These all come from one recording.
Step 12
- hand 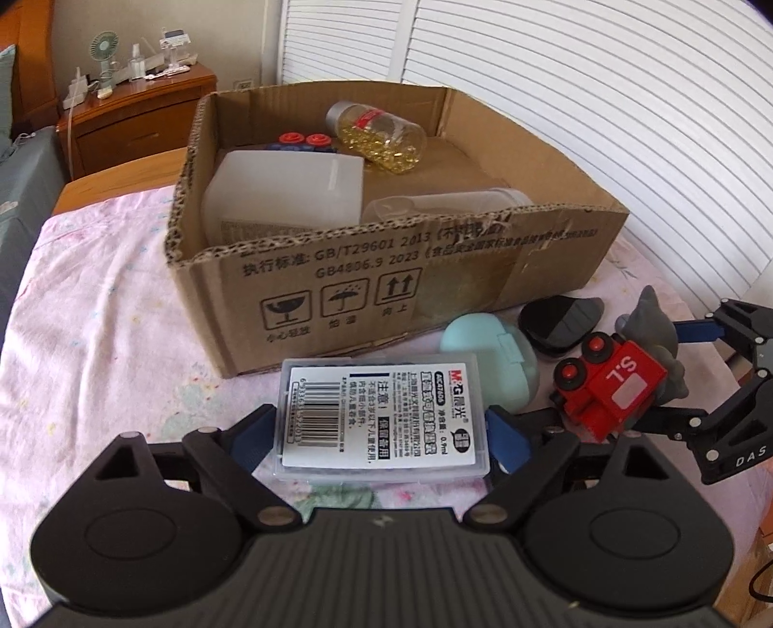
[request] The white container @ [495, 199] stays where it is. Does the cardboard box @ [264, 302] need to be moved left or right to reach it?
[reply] right
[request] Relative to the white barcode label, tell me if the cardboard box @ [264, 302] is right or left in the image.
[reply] left
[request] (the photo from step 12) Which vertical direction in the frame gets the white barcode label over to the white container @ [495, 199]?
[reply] up
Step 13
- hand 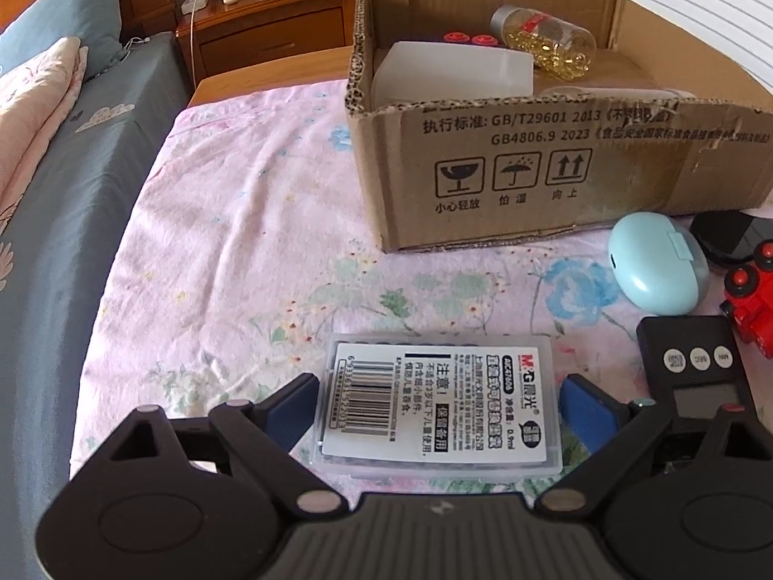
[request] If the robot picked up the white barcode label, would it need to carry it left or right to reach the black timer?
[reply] right
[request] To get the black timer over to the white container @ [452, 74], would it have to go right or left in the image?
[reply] left
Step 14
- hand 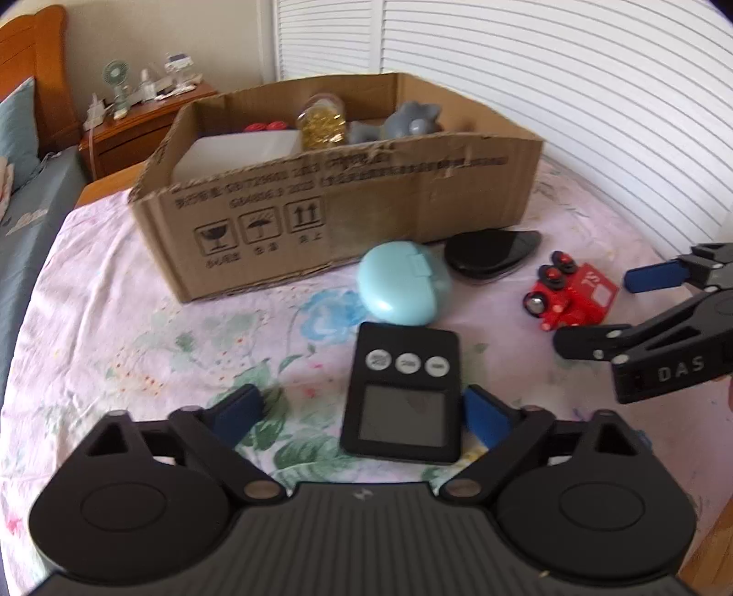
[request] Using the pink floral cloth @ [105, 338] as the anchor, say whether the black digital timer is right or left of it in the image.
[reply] right
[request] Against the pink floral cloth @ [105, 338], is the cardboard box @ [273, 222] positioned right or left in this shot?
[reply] right
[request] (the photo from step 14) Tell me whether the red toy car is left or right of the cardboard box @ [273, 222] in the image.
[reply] right
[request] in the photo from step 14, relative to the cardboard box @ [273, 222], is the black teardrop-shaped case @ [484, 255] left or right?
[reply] right
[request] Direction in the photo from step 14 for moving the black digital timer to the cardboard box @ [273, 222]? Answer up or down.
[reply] up
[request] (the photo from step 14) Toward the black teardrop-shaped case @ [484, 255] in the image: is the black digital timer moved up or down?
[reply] up
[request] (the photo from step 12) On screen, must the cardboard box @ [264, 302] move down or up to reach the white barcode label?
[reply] down
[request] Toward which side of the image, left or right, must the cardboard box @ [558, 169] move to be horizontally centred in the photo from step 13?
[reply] left
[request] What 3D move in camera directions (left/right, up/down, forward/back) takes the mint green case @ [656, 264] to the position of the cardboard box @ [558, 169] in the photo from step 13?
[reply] 45 millimetres left, 40 millimetres up, 1 millimetre forward
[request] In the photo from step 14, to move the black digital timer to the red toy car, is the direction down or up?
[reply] up
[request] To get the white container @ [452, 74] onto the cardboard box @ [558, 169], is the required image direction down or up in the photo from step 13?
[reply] down
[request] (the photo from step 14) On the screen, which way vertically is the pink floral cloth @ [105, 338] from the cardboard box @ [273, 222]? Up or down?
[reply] down
